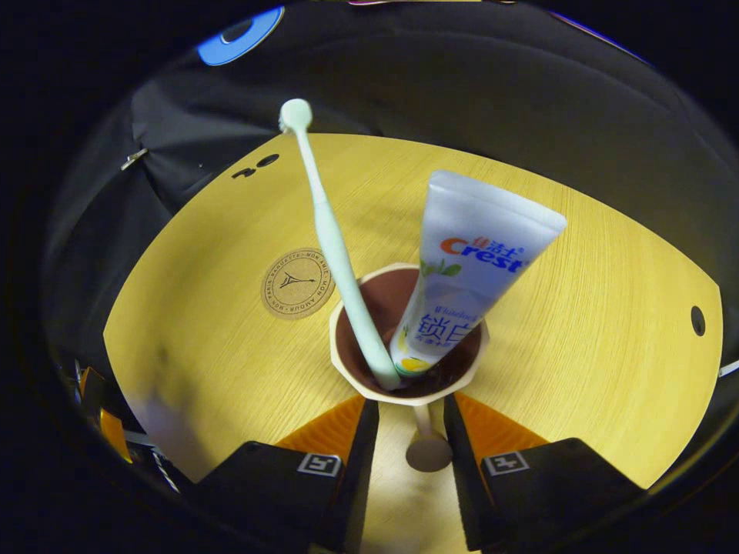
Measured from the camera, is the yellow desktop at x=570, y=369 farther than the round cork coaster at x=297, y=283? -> No.
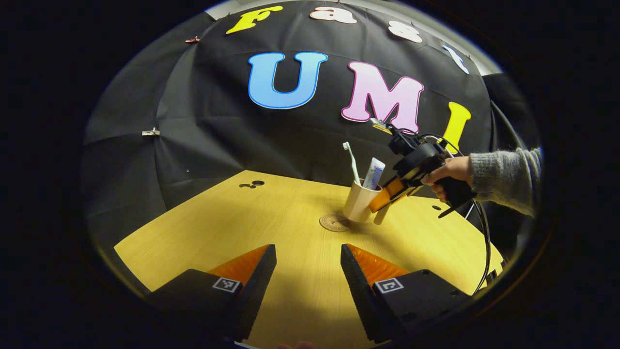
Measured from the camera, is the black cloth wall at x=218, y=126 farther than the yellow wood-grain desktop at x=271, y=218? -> Yes.
